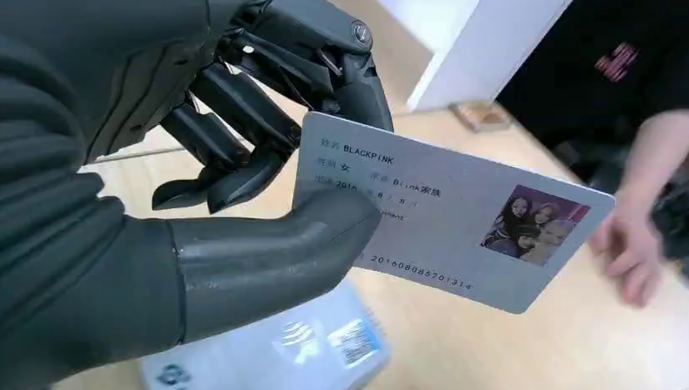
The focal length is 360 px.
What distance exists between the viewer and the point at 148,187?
0.246 meters

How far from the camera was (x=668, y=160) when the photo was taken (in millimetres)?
485

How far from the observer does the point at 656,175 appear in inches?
18.56

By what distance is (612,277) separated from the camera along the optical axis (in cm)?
40.3

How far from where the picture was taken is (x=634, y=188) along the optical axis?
0.461 meters

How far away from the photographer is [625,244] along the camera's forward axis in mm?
416
